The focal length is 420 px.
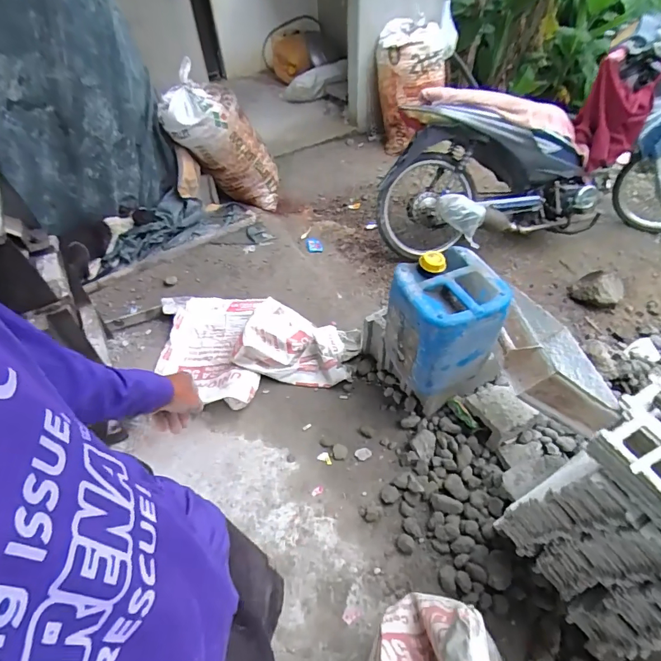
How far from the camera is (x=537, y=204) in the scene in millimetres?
2312

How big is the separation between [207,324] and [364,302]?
0.76 metres

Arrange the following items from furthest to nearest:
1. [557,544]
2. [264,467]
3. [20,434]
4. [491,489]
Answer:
[264,467], [491,489], [557,544], [20,434]

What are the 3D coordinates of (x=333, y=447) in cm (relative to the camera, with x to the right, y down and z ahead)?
(0.9, 41.4, 149.6)

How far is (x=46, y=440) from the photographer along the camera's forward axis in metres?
0.22

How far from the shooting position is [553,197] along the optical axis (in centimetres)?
227.7

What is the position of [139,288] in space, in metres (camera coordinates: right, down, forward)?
(-0.999, -0.221, 2.205)

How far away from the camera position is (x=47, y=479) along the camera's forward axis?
0.693ft

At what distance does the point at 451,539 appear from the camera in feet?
4.11

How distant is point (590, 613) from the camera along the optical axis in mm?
939

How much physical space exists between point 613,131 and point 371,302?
1.66m

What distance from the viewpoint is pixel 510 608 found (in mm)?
1133

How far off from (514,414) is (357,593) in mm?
759

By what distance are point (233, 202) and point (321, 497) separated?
6.438 feet

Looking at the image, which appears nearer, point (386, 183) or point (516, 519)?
point (516, 519)

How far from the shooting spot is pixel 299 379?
5.563 feet

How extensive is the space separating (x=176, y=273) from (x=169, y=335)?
1.492 ft

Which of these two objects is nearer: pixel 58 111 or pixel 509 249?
pixel 58 111

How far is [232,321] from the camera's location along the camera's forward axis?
1978mm

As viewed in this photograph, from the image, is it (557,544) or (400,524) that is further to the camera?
(400,524)

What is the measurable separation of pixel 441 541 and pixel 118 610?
1.20 meters

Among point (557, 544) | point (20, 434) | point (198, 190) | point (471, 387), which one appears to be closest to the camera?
point (20, 434)

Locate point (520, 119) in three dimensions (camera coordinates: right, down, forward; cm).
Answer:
(93.9, -104.1, 207.8)
